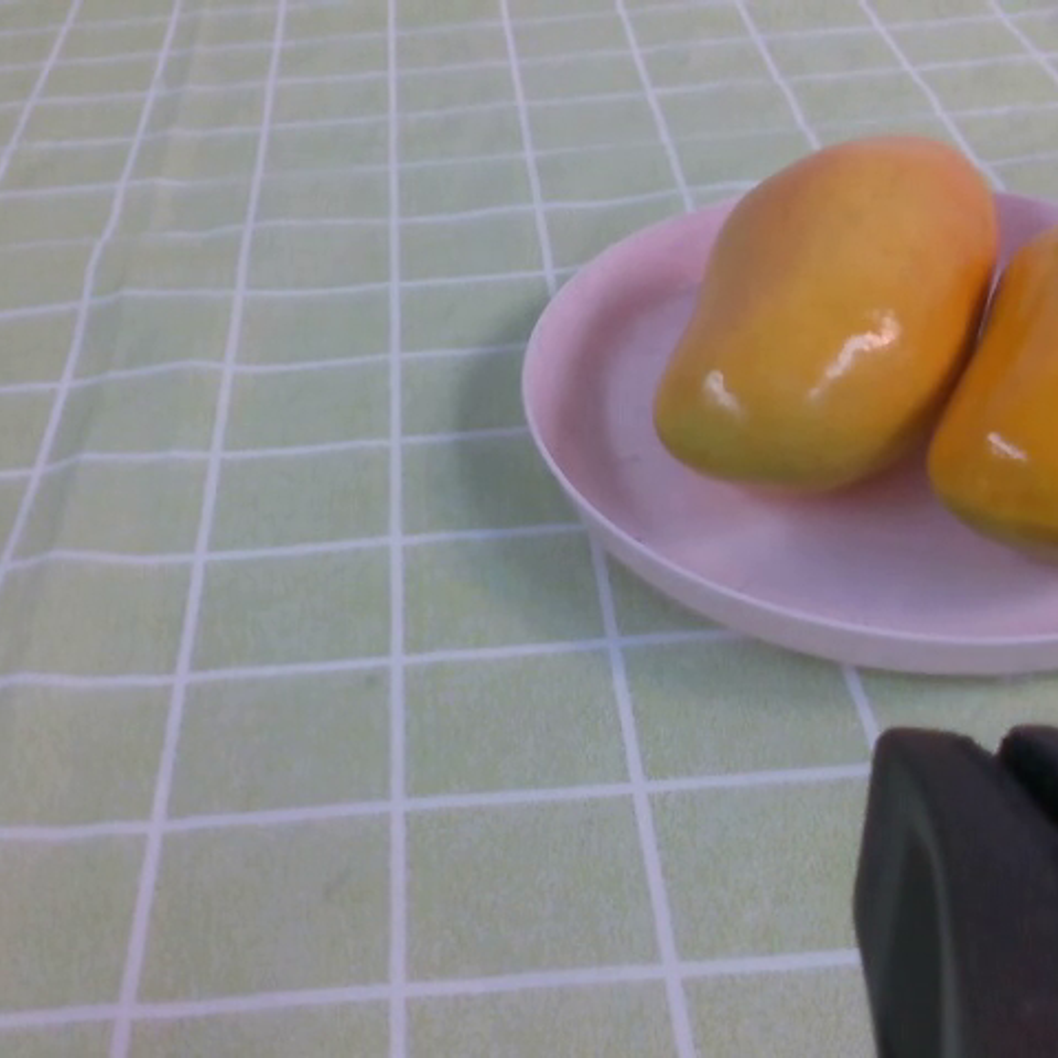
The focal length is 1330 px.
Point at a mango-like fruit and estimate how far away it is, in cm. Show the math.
Position in the image: (821, 351)
Edges: (708, 263), (962, 364)
Apparent span = √((962 - 708)² + (364 - 263)²) = 273 px
Real span ≈ 6.3 cm
Distance = focal length · real span / apparent span = 1330 · 6.3 / 273 = 30.7 cm
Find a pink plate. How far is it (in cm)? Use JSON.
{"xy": [865, 578], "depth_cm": 29.5}
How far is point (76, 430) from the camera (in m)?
0.363
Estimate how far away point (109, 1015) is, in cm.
23.2
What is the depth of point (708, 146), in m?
0.460
